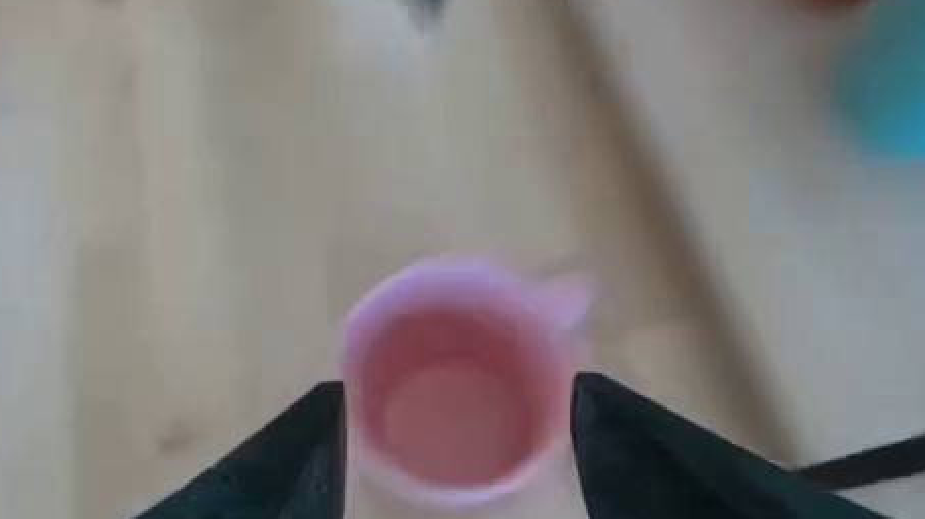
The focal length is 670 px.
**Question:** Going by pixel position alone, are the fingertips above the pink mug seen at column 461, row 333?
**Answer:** no

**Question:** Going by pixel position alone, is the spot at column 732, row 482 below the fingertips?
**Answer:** yes

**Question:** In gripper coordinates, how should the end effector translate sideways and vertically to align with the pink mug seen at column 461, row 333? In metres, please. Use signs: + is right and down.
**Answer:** +0.019, +0.058

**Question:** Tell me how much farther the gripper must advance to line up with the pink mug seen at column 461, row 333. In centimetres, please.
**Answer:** 17.8

